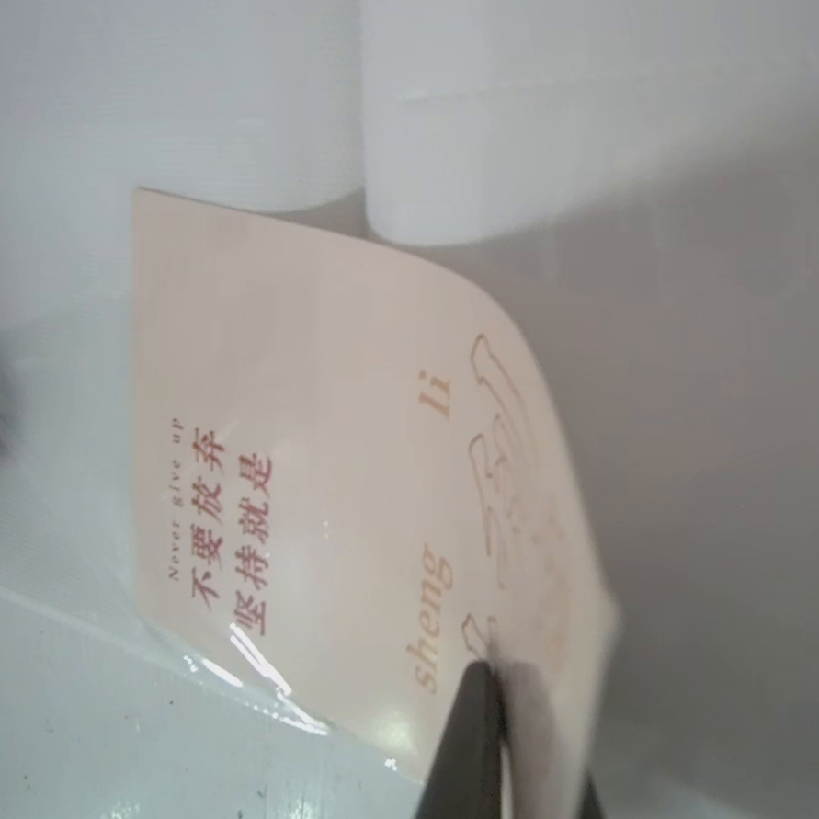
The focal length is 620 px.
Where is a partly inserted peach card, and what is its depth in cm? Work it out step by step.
Pixel: (364, 545)
Edges: (311, 716), (408, 255)
Span in pixels = √((408 - 311)² + (716 - 255)²) = 471 px
Actual span ≈ 9.9 cm
Distance = focal length × actual span / span in pixels = 620 × 9.9 / 471 = 13.0 cm
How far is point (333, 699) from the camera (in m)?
0.133
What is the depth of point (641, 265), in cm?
9.5
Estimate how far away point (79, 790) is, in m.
0.202
